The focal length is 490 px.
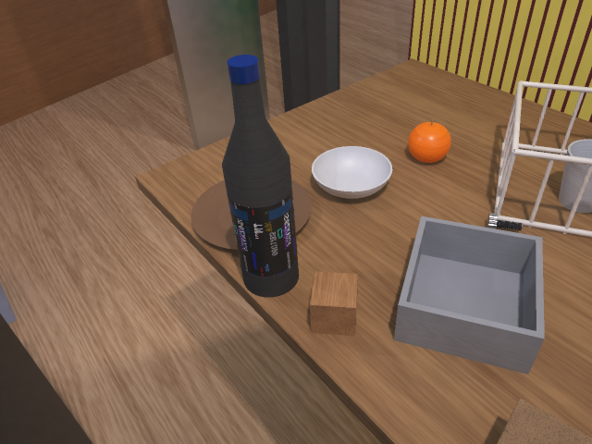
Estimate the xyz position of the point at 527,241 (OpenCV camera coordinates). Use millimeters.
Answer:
(286, 25, 599)

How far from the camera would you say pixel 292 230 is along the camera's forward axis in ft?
1.933

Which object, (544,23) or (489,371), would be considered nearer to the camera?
(489,371)

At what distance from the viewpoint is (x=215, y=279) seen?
6.086 feet

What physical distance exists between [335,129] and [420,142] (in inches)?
7.80

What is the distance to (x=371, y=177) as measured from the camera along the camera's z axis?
813 millimetres

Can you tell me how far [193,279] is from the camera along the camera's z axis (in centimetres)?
186.1

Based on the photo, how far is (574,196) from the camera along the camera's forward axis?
0.709m

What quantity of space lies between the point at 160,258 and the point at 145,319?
0.308 m

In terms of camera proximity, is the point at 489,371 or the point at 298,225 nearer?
the point at 489,371

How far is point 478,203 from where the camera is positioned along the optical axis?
752mm

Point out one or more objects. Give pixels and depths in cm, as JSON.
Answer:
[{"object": "bowl", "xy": [351, 171], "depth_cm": 83.1}, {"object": "bin", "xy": [474, 289], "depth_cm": 61.9}, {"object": "bolt", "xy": [501, 223], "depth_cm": 68.7}, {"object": "bottle", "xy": [259, 189], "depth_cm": 51.9}]

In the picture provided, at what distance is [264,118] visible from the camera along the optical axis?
50.1cm

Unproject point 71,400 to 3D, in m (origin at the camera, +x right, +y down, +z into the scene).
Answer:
(-0.694, 0.551, 1.503)

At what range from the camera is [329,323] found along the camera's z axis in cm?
57.0

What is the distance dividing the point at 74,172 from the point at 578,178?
7.772 ft

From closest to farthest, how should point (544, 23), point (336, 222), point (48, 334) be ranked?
point (336, 222) < point (544, 23) < point (48, 334)

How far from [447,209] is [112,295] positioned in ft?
4.754
